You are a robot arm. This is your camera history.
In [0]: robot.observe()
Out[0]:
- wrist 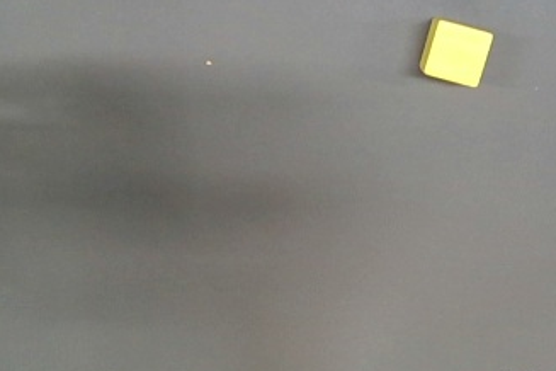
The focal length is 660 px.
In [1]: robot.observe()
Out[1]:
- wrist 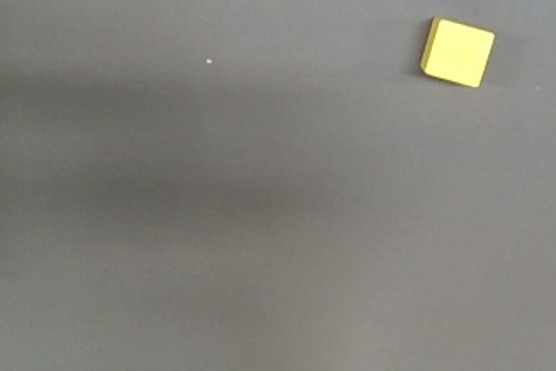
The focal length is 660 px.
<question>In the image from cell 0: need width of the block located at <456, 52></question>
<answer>56 millimeters</answer>
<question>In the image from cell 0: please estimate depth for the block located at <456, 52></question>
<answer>575 millimeters</answer>
